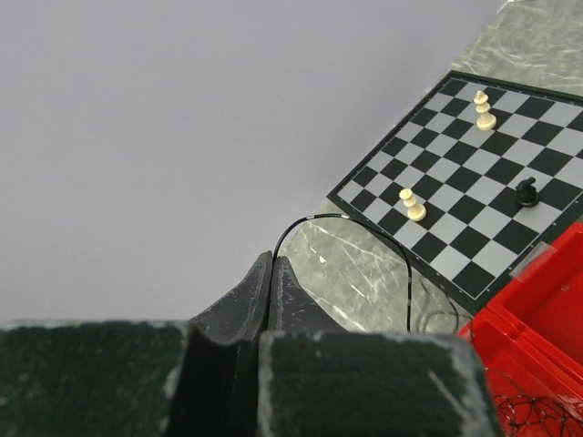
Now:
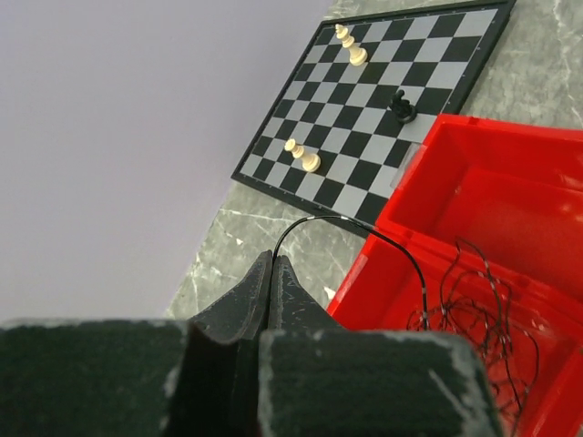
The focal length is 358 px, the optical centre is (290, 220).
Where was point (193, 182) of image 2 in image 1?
[292, 192]
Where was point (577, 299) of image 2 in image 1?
out of view
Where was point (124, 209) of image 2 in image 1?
[229, 204]
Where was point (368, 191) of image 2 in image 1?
[471, 260]
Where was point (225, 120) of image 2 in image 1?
[336, 143]
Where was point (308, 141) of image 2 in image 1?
[415, 189]
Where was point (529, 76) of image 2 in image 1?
out of view
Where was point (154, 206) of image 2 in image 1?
[254, 206]
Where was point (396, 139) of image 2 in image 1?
[511, 219]
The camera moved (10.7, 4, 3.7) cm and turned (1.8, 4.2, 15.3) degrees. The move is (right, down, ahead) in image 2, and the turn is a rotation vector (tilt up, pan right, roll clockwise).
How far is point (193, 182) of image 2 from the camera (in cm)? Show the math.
Same point in image 1: (292, 192)
Lens distortion: small
Corrected for the turn = (292, 192) rotated by (-1.8, -4.2, -15.3) degrees = (260, 207)
Shift in x = 260 - 193 = 67 px
Pixels from centre = 260 - 290 = -30 px
Depth = (focal length * move right - pixels from centre * move ahead) / shift = (358 * 10.7 - (-30) * 3.7) / 67 = (3830.6 - (-111)) / 67 = 3941.6 / 67 = 58.8 cm
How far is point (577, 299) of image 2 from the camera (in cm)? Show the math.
Same point in image 1: out of view, so can't triangulate
Depth ~ 27.0 cm
